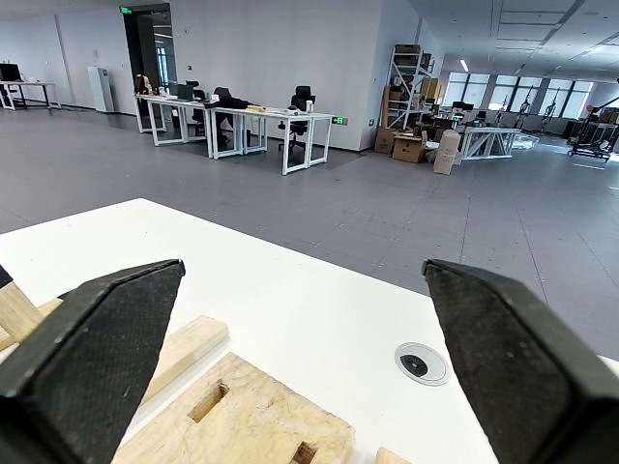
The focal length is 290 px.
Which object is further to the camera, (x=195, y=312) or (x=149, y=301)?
(x=195, y=312)

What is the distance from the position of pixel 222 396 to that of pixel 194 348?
2.47 inches

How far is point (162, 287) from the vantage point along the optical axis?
87 mm

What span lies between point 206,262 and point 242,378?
252mm

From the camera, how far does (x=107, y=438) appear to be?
61mm

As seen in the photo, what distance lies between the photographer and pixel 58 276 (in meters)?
0.415

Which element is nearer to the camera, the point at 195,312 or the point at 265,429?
the point at 265,429

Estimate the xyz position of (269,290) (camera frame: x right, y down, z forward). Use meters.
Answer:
(-0.053, 0.057, 0.421)

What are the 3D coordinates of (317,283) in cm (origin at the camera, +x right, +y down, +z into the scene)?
(1.8, 5.0, 44.3)

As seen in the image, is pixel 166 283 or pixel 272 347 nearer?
pixel 166 283

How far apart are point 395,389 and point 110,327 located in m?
0.293

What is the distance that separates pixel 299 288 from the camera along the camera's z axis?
43.0 cm

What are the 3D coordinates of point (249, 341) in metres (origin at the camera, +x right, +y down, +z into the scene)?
(-0.065, 0.104, 0.336)

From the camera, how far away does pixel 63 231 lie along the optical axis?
1.742ft

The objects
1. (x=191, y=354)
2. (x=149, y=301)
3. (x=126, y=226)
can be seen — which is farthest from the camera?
(x=126, y=226)

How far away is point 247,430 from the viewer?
224 millimetres

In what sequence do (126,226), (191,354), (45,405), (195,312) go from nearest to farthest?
(45,405), (191,354), (195,312), (126,226)

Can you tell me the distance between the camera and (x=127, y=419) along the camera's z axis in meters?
0.068

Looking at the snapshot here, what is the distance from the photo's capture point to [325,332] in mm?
357

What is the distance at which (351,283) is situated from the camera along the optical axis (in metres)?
0.450

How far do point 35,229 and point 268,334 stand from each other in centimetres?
50.3

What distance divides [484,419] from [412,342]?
30.6 cm

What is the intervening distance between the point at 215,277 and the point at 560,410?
16.85 inches
